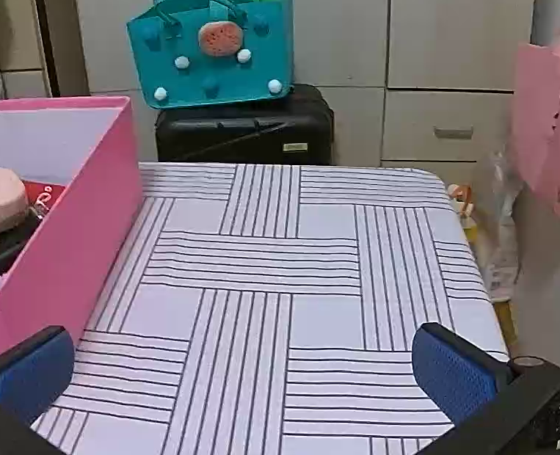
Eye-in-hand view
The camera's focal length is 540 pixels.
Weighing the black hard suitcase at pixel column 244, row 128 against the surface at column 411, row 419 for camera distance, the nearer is the surface at column 411, row 419.
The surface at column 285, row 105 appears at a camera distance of 110.1 centimeters.
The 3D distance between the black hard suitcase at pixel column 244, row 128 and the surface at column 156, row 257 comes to 62.5 centimeters.
